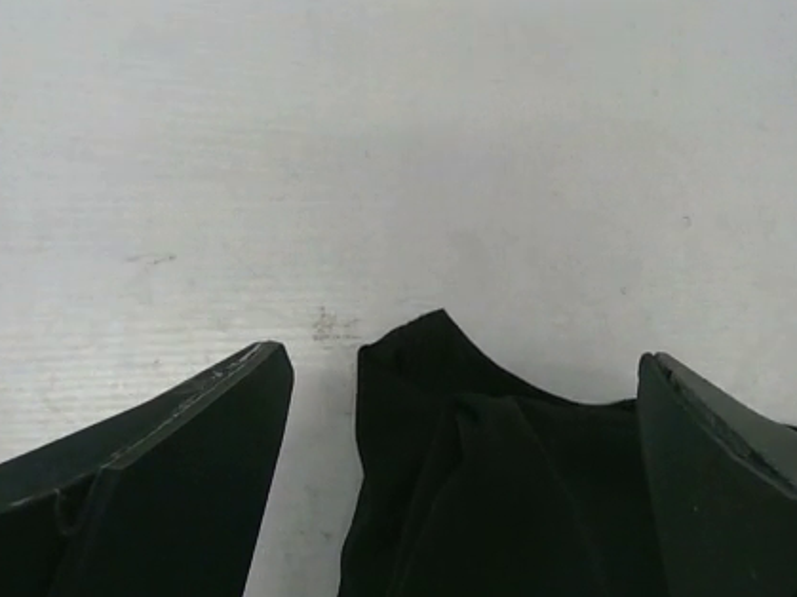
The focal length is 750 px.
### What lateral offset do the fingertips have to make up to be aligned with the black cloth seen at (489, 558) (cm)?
0.7 centimeters right

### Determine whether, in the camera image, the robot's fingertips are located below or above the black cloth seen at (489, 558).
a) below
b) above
b

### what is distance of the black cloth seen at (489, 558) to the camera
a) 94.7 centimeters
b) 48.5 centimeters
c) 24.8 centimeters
c

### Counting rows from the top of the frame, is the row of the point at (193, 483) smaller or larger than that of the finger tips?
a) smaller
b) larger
b

